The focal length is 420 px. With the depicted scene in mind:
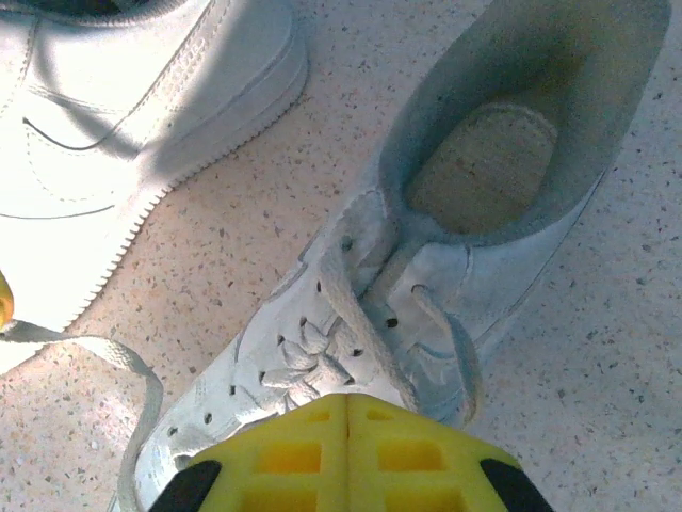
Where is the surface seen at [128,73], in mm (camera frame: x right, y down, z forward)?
(-82, -72, 159)

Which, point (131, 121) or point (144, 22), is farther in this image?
point (131, 121)

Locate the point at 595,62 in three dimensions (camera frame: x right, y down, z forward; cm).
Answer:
(7.7, -6.0, 12.6)

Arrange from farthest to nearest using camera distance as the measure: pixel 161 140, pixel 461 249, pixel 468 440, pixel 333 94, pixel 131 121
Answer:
pixel 333 94, pixel 161 140, pixel 131 121, pixel 461 249, pixel 468 440

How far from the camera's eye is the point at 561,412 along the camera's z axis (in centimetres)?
19.3

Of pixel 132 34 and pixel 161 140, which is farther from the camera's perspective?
pixel 161 140

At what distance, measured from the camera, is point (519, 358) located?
20.0 cm

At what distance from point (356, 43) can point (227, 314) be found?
0.175 m

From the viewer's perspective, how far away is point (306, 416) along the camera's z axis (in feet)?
0.259

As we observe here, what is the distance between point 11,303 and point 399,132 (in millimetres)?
116

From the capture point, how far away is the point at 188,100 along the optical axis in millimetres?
184

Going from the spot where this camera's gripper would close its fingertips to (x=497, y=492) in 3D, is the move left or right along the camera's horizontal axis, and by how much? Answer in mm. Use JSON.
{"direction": "right", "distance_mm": 19}

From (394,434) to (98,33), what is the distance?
164 mm

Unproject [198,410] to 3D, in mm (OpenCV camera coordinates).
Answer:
(-50, 52, 143)

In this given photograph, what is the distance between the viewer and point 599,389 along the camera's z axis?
193mm

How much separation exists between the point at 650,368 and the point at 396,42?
218 mm

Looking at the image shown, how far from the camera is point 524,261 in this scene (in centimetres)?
12.3

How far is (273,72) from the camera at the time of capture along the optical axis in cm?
21.0

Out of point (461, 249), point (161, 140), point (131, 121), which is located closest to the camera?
point (461, 249)

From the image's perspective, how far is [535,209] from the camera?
0.425 ft

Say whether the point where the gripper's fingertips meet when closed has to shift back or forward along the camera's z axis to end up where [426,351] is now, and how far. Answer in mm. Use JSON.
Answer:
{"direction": "forward", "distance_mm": 38}

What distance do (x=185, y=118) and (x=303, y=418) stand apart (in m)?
0.162

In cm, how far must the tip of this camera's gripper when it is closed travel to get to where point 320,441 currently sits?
2.4

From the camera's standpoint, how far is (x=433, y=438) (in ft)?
0.229

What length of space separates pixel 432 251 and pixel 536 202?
0.047m

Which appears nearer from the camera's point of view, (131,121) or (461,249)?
(461,249)

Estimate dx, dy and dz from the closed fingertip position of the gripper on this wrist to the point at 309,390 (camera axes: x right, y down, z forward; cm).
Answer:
(-1.2, 0.6, 3.6)
